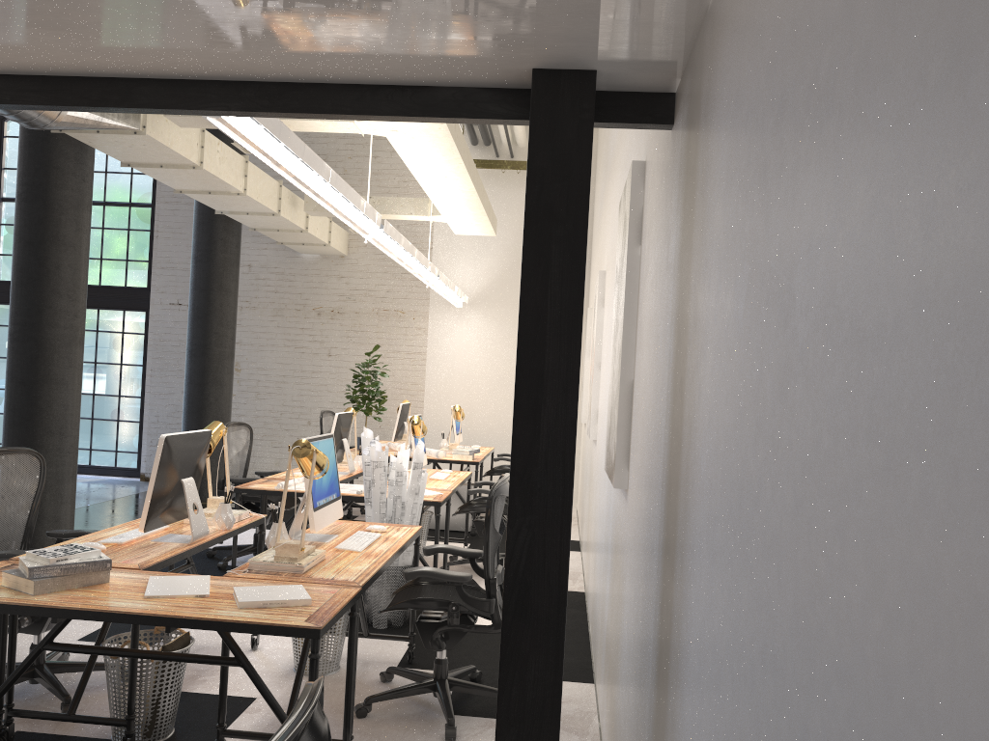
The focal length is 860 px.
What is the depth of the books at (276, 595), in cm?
290.2
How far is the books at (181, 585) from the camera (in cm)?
297.2
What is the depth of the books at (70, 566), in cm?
294.7
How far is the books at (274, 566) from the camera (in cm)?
345.3
